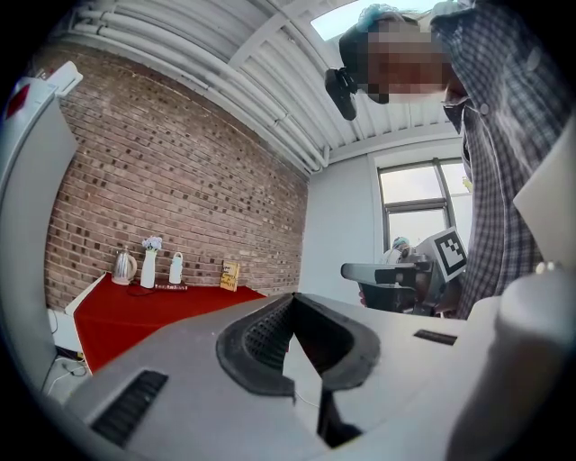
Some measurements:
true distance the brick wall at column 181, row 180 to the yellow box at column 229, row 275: 89.9 cm
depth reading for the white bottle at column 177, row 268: 76.7 cm
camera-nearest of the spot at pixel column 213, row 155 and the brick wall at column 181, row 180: the brick wall at column 181, row 180
